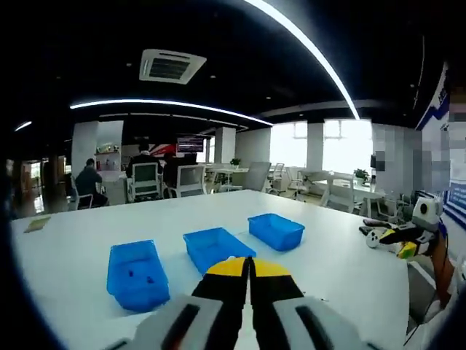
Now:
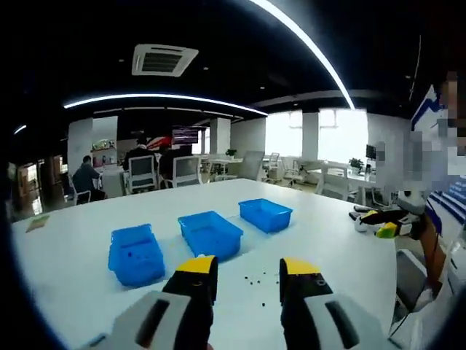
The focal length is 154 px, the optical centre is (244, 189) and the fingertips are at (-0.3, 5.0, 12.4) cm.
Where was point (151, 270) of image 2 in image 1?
[154, 293]
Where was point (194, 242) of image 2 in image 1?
[201, 262]
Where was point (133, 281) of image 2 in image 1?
[134, 304]
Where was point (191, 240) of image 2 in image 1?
[197, 260]
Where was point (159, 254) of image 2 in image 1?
[163, 275]
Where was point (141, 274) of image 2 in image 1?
[142, 297]
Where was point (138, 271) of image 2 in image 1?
[139, 294]
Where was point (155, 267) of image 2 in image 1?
[158, 290]
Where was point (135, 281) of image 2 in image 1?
[136, 304]
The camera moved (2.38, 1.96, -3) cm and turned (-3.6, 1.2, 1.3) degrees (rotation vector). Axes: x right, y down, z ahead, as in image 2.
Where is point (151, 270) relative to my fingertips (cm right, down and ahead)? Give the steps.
In image 1: (154, 293)
Lens distortion: too large to triangulate
Estimated depth: about 23.4 cm
Right of the camera: about -18.3 cm
Down from the camera: about 16.0 cm
From the fingertips = (right, down, depth) - fingertips = (-18.3, 16.0, 23.4) - (-0.3, 5.0, 12.4) = (-18.0, 11.0, 11.0) cm
If I closed now, would that point be between the fingertips? no
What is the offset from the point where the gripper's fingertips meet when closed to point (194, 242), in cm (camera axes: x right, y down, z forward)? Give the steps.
In image 1: (201, 262)
Lens distortion: too large to triangulate
Estimated depth: about 30.9 cm
Right of the camera: about -10.7 cm
Down from the camera: about 11.5 cm
From the fingertips = (right, down, depth) - fingertips = (-10.7, 11.5, 30.9) - (-0.3, 5.0, 12.4) = (-10.4, 6.5, 18.5) cm
If I closed now, would that point be between the fingertips? no
